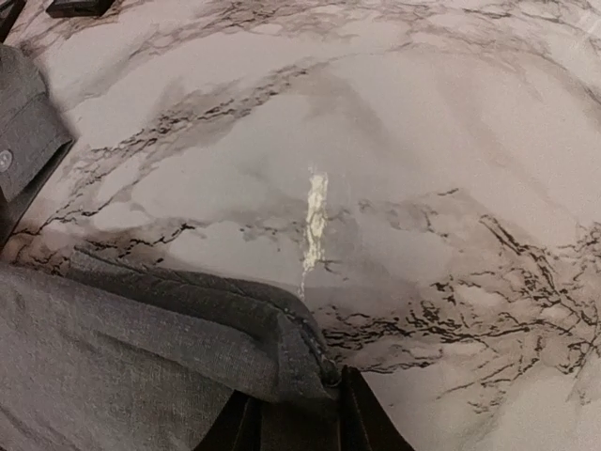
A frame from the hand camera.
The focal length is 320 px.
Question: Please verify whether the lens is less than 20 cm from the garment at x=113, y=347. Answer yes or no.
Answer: Yes

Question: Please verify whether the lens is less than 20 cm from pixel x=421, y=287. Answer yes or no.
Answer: Yes

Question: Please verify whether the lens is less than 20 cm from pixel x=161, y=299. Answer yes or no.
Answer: Yes

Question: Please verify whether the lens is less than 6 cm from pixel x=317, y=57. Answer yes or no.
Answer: No

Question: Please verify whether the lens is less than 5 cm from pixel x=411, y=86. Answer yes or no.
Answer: No

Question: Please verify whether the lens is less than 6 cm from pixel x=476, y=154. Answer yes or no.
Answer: No

